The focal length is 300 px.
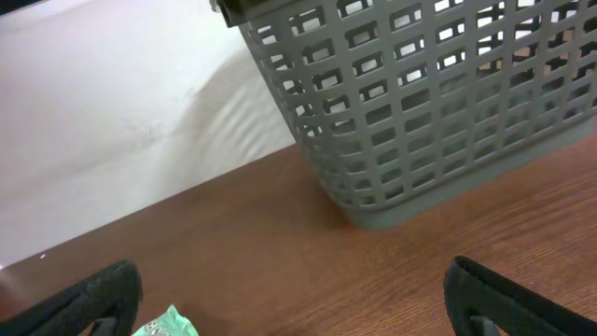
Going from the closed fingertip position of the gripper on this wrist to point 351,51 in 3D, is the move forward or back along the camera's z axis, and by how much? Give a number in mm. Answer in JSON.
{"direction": "forward", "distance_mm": 126}

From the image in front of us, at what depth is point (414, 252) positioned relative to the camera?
304 mm

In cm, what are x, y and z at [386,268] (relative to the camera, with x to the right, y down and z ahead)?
(8.6, 9.9, 29.9)

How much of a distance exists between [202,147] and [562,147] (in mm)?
554

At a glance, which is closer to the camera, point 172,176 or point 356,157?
point 356,157

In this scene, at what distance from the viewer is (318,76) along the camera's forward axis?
24.0cm

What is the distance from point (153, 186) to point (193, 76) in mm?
234

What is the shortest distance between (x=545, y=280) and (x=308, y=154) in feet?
0.752

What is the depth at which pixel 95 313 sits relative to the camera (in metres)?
0.074

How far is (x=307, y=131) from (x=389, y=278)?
0.527 feet

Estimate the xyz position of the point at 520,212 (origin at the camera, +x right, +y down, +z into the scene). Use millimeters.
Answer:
(222, 44, 302)

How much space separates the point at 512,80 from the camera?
29.0 centimetres

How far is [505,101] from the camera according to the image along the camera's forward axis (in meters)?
0.288

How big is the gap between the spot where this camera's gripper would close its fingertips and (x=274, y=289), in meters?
0.250

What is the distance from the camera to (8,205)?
55.9cm

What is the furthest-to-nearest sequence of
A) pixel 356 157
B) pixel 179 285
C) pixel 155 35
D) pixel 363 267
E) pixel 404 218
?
pixel 155 35
pixel 179 285
pixel 404 218
pixel 363 267
pixel 356 157

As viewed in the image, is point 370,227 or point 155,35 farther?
point 155,35

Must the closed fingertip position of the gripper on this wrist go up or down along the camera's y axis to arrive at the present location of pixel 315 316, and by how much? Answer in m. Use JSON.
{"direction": "down", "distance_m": 0.104}

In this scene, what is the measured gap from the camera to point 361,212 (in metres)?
0.333

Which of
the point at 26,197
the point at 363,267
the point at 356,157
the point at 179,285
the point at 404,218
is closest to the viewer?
the point at 356,157

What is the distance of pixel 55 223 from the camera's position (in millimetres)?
592

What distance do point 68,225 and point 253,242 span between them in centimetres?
44.2

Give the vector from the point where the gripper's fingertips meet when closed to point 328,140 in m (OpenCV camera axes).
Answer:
(0.027, -0.059, 0.175)

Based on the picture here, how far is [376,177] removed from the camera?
0.955ft

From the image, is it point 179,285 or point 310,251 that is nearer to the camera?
point 310,251

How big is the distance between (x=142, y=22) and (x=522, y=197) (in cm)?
58.7

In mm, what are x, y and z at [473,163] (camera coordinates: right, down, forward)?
(185, -5, 321)
